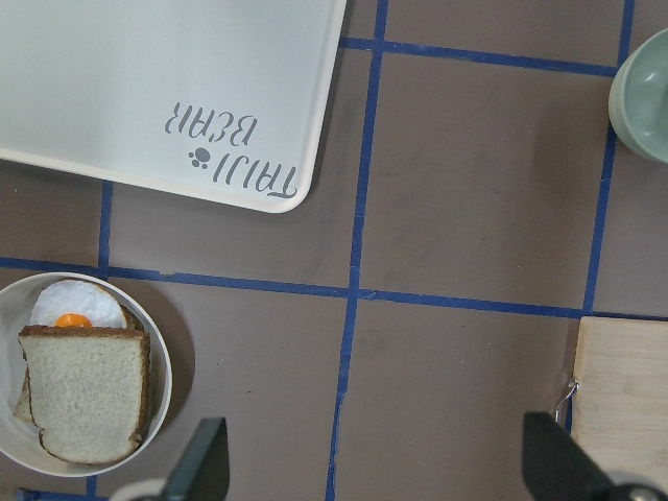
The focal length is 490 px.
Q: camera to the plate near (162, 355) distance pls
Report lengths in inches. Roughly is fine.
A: 19 inches
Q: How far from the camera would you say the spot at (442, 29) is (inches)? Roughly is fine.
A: 18 inches
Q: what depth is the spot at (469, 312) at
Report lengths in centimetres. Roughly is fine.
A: 48 centimetres
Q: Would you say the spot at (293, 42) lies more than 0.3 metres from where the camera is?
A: yep
